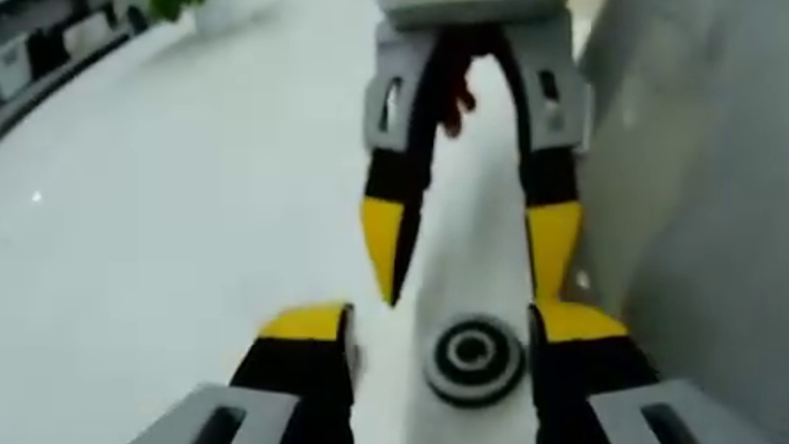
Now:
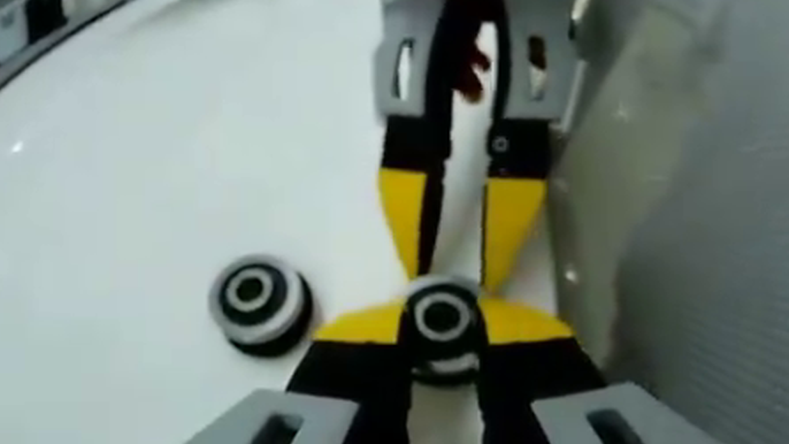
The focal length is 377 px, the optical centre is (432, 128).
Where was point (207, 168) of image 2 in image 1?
[233, 217]
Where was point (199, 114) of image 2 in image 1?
[217, 160]
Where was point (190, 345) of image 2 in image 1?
hidden
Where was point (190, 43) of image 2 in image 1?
[199, 85]
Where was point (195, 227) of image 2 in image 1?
[228, 274]
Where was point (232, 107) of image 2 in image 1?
[250, 153]
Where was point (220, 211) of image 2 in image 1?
[251, 258]
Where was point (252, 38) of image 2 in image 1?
[261, 79]
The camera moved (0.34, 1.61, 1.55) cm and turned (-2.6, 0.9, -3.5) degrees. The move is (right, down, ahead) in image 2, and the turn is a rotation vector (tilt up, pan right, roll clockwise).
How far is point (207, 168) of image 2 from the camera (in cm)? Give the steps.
Match in image 1: (233, 217)
Lens distortion: too large to triangulate
Estimated depth: about 22.1 cm
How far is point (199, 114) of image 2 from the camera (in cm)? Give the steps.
Match in image 1: (217, 160)
Lens distortion: too large to triangulate
Estimated depth: about 28.1 cm
